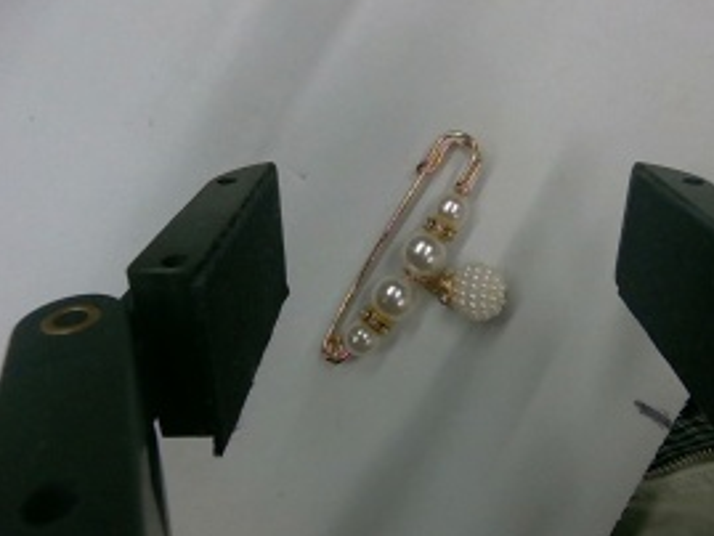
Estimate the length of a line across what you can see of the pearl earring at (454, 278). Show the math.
Real size ≈ 3.1 cm
Endpoints: (380, 237), (503, 306)
Size in the image = √((503 − 380)² + (306 − 237)²) = 141 px
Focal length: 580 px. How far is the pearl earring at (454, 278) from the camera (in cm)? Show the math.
Distance = focal length × real size ÷ size in the image = 580 × 3.1 ÷ 141 = 12.8 cm
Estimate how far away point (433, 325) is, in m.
0.13
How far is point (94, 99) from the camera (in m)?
0.14
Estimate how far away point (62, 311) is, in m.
0.07
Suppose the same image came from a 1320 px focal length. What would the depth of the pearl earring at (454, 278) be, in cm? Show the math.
Distance = focal length × real size ÷ size in the image = 1320 × 3.1 ÷ 141 = 29.0 cm
